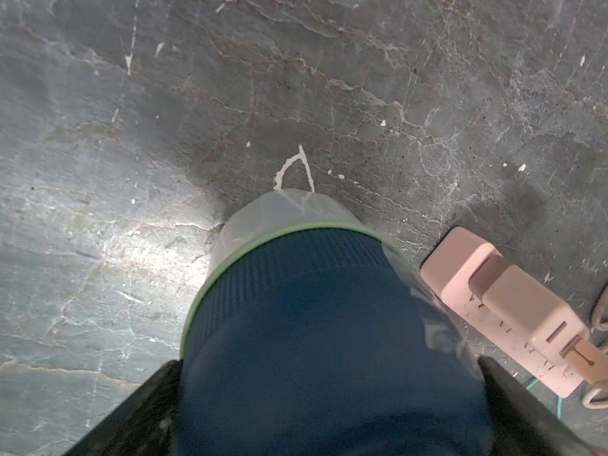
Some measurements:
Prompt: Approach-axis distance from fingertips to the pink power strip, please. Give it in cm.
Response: 9.0 cm

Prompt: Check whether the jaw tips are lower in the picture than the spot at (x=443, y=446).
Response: no

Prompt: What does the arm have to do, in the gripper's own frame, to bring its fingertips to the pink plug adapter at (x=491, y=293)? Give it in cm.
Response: right by 9.0 cm, down by 2.7 cm, forward by 6.8 cm

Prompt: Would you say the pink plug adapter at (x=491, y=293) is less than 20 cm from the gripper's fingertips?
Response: yes

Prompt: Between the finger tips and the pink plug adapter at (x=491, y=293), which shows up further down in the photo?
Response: the finger tips

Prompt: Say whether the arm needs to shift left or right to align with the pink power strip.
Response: right

